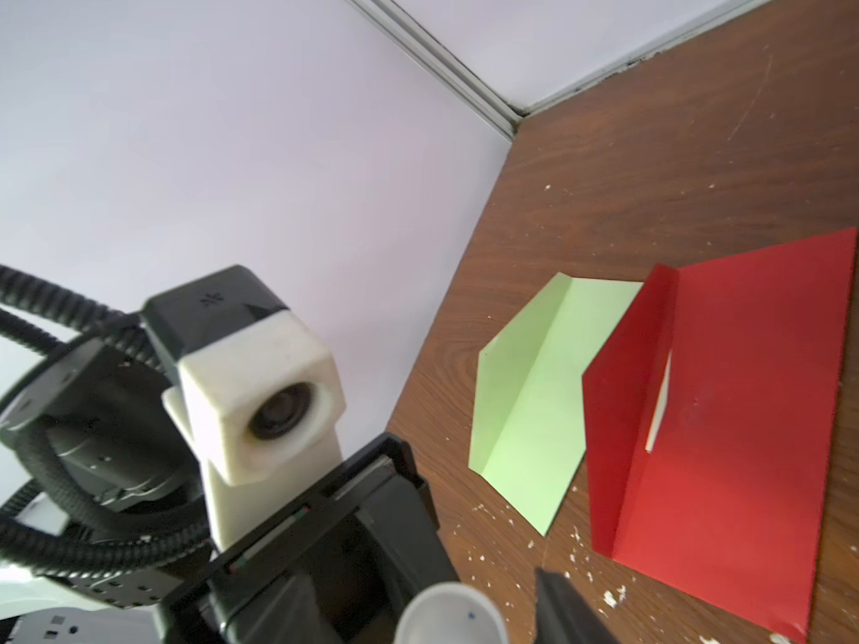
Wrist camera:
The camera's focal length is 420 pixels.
A rangefinder aimed at the green envelope near (527, 418) accidentally measured the red envelope near (708, 508) instead. Is the resulting reading for the green envelope near (527, 418) too high or too low?
[A] too low [B] too high
-> A
Is `depth(the red envelope near (708, 508)) - depth(the green envelope near (527, 418))` positive or negative?
[A] negative [B] positive
-> A
During a right-to-left gripper sweep in the camera's view, is the green envelope near (527, 418) reached after or before the gripper's present spot?
[A] after [B] before
-> B
Dragging the red envelope near (708, 508) to the right in the image: away from the centre or toward the centre?
[A] toward the centre [B] away from the centre
-> B
From the camera's perspective, is 'to the right of the red envelope near (708, 508)' a wrong description of where the green envelope near (527, 418) is?
[A] yes [B] no
-> A
